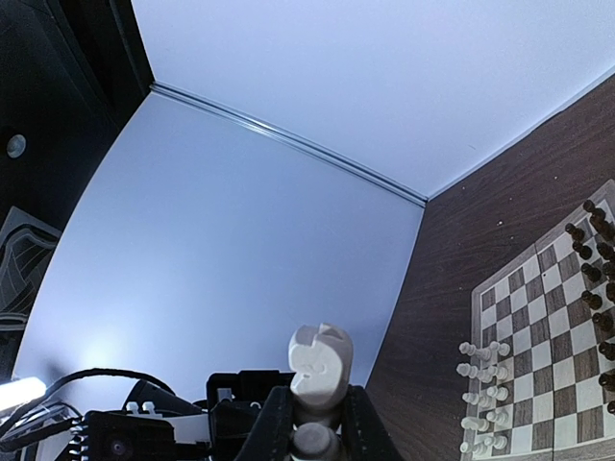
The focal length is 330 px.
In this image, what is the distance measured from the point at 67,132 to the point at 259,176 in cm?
225.5

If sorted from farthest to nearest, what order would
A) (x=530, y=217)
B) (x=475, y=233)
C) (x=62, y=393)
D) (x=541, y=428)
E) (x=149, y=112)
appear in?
(x=149, y=112)
(x=62, y=393)
(x=475, y=233)
(x=530, y=217)
(x=541, y=428)

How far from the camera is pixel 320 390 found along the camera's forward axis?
76 millimetres

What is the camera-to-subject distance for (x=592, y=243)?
0.273m

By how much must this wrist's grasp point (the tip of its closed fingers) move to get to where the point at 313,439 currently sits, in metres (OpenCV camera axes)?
(-0.001, -0.003, -0.024)

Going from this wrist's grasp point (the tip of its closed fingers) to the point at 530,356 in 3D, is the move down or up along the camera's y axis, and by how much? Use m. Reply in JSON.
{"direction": "down", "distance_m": 0.095}

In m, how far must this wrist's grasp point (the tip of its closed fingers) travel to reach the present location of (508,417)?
0.335

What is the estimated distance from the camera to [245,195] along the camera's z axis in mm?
878

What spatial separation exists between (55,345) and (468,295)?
3.296ft

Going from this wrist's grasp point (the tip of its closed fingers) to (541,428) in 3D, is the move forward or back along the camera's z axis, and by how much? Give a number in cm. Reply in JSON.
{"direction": "forward", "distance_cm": 13.9}

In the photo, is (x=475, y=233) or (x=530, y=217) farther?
(x=475, y=233)

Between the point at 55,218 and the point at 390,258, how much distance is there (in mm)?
2475

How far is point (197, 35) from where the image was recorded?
675mm

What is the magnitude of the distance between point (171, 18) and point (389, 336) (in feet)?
3.149

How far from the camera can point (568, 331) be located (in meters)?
0.261

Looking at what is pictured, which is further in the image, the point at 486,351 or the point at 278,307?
the point at 278,307

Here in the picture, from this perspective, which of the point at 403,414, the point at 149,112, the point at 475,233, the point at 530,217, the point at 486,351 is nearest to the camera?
the point at 486,351

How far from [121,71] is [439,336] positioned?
285.4 centimetres

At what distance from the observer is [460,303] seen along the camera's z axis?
53.6cm

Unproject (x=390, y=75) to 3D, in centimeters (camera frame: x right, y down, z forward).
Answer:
(15.8, -30.7, 59.5)

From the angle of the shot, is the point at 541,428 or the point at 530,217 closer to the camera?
the point at 541,428

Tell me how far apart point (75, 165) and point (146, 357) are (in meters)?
2.259

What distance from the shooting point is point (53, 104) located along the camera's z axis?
5.929 feet

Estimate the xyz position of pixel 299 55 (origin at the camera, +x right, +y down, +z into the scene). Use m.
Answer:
(-0.028, -0.375, 0.641)

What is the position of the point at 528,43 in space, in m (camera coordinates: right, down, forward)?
(0.343, -0.293, 0.382)

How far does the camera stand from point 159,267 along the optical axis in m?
0.779

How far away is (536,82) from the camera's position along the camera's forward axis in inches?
17.05
